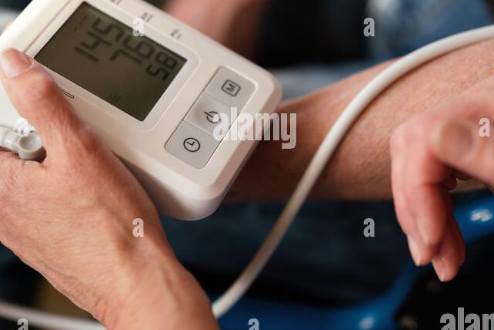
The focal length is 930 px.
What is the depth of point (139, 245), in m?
0.423
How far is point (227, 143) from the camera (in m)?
0.454
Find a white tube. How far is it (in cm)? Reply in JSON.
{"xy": [273, 235], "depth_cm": 48.7}
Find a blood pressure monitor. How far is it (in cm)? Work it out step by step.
Location: (135, 89)
Endpoints: (13, 22), (250, 152)
Apparent size = √((250 − 13)² + (152 − 22)²) = 270 px
Real size ≈ 13.4 cm
Distance = focal length × real size / apparent size = 930 × 13.4 / 270 = 46.2 cm
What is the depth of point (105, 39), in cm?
46.9
